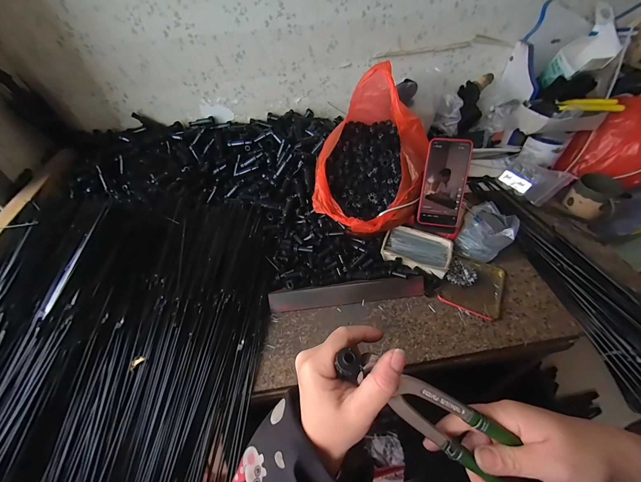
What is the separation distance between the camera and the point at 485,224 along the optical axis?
1.803 feet

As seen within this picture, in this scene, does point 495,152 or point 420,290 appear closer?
point 420,290

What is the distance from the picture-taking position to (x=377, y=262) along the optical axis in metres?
0.539

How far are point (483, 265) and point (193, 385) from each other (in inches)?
21.80

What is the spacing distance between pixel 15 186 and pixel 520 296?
1.048 metres

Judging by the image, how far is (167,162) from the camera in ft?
2.283

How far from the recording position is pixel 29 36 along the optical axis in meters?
0.582

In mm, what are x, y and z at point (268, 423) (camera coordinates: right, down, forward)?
(-47, 166, 249)

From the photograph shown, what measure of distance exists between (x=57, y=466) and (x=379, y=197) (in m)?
0.610

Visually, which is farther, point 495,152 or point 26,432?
point 495,152

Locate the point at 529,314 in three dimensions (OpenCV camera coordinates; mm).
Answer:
(365, 128, 478)

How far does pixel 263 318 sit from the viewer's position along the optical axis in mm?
483

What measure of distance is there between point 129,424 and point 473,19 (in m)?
1.050

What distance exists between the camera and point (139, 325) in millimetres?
448

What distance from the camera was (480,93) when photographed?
2.352 feet

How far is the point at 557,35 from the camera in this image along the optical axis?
0.707 meters

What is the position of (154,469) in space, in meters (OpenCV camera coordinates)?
(-0.211, 0.291, 0.349)

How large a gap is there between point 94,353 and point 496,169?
0.938 meters

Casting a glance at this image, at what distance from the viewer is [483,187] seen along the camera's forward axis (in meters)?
0.698

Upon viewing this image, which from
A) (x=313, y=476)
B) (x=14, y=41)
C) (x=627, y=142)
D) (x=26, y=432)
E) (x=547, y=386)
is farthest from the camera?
(x=547, y=386)

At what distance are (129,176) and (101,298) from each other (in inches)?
13.72

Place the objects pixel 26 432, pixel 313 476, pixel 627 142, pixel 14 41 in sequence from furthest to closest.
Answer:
pixel 627 142 → pixel 14 41 → pixel 26 432 → pixel 313 476

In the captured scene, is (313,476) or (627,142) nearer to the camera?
(313,476)
